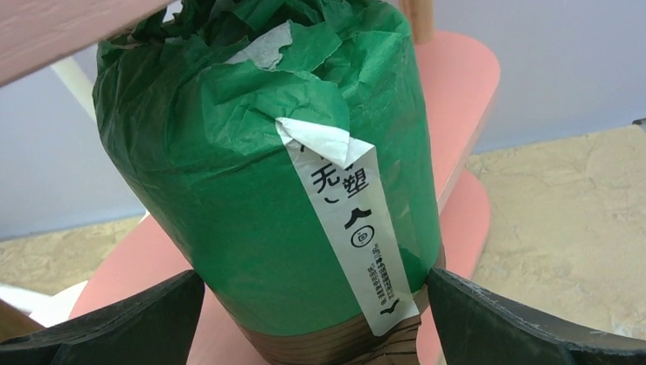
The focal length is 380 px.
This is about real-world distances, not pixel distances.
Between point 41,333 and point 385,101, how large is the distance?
0.090m

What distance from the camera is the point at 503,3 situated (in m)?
0.395

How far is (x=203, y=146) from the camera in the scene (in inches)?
3.03

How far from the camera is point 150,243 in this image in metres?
0.244

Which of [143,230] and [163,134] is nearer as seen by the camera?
[163,134]

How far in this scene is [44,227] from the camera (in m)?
0.621

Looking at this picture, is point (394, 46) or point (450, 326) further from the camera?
point (450, 326)

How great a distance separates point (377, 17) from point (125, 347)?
0.100 meters

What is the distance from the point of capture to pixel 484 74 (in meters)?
0.292

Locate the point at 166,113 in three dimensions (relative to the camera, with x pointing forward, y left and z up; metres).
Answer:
(0.079, 0.033, 0.015)

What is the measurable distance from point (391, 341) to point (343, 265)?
1.88 inches

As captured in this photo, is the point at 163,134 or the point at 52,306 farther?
the point at 52,306

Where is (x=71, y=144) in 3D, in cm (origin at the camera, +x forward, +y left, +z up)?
(50.7, 34.2, 5.2)

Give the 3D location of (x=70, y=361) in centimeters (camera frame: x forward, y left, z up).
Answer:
(6.6, 4.5, -3.2)

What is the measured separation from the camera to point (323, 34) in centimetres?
8.9

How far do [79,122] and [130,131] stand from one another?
487 mm

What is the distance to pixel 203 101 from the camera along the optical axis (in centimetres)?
7.7

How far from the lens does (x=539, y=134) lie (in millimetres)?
505

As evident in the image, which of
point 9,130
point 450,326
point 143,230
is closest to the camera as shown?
point 450,326

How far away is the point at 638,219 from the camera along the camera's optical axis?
1.261 ft

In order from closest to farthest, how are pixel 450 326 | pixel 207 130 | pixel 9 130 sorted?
pixel 207 130
pixel 450 326
pixel 9 130

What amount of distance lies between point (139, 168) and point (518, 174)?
0.471 meters

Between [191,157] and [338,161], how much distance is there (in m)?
0.031
